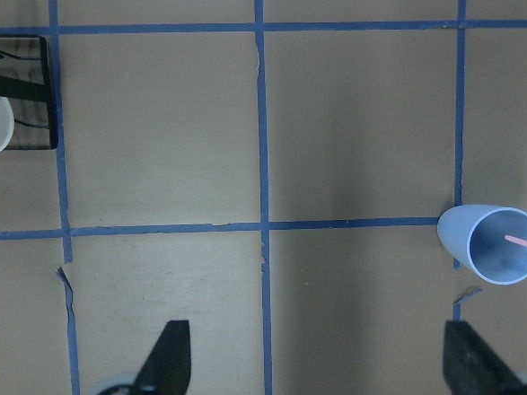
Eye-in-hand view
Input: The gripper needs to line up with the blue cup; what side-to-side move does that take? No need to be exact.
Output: 18 cm right
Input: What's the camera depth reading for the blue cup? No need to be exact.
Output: 42 cm
